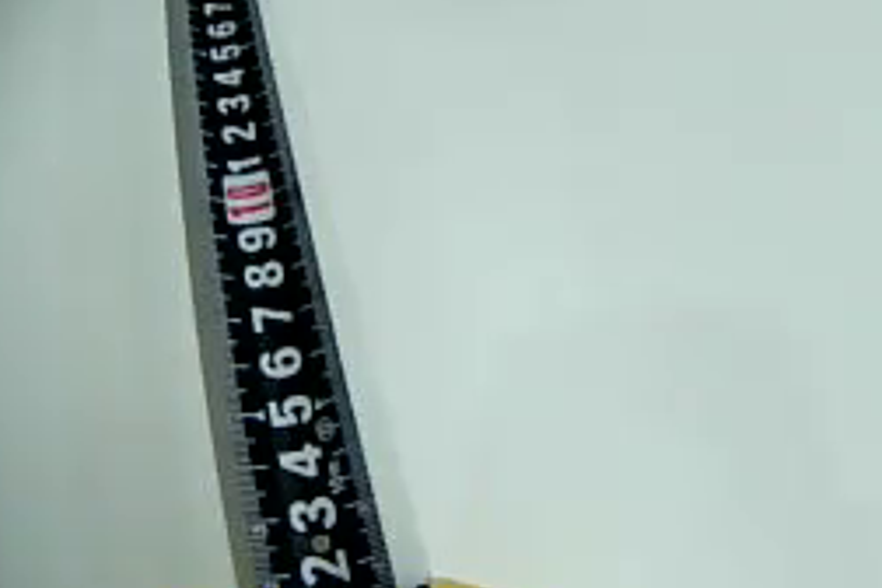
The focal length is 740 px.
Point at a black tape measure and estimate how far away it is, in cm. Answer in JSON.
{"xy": [288, 449], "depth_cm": 12.8}
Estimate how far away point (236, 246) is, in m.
0.157
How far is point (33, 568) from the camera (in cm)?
13.1
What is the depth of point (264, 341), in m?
0.141
